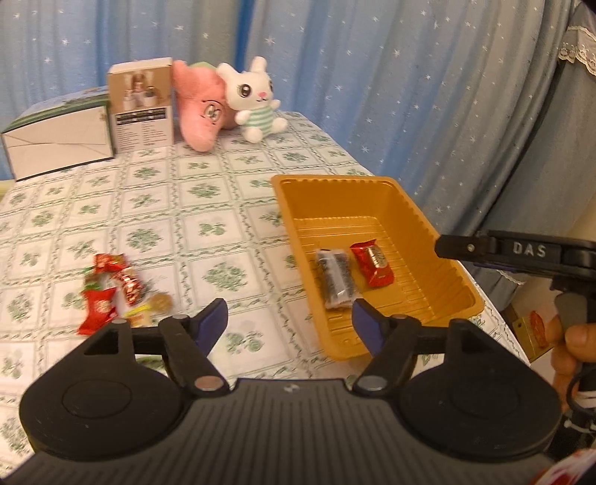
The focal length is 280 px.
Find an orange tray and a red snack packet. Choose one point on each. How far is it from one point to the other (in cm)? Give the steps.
Orange tray: at (326, 211), depth ≈ 44.1 cm
Red snack packet: at (373, 265), depth ≈ 34.8 cm
Offset in the image plane ≈ 9.2 cm
Depth offset = 44.1 − 34.8 = 9.3 cm
Distance = √(offset in the image plane² + depth offset²) = √(9.2² + 9.3²) = 13.1 cm
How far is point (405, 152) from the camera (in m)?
1.031
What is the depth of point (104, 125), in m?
0.435
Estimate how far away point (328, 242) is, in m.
0.410
